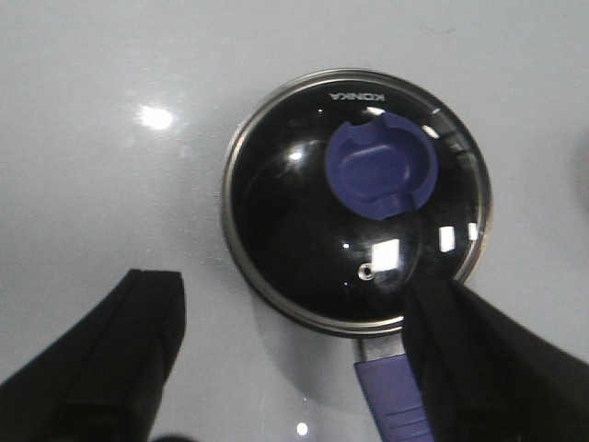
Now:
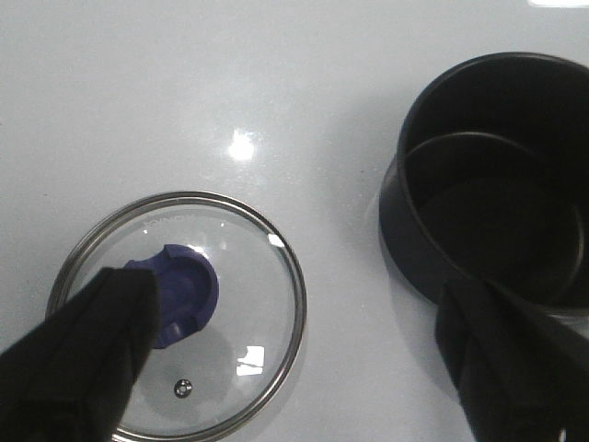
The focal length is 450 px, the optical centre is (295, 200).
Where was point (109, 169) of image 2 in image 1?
out of view
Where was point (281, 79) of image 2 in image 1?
[119, 110]
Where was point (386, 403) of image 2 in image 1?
[256, 416]
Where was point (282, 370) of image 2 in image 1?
hidden
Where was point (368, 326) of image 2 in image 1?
[233, 348]
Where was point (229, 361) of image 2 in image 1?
hidden
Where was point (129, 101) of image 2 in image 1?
out of view
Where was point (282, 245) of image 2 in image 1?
hidden
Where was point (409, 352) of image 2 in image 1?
[273, 364]
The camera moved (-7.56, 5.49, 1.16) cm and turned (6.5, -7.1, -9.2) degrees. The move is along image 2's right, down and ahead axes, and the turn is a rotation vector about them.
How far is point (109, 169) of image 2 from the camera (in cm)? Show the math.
Match in image 1: out of view, so can't triangulate
Estimated depth ~ 35.3 cm
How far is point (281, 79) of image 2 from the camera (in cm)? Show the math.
Match in image 1: (119, 110)
Lens distortion: small
With the camera's turn undone = (119, 110) rotated by (-6.5, 7.1, 9.2) degrees = (195, 143)
Shift in x = 195 - 281 = -86 px
Pixels from centre = 195 - 295 = -100 px
Depth = (focal length * move right - pixels from centre * move ahead) / shift = (450 * (-7.56) - (-100) * 1.16) / (-86) = (-3402 - (-116)) / (-86) = -3286 / (-86) = 38.2 cm
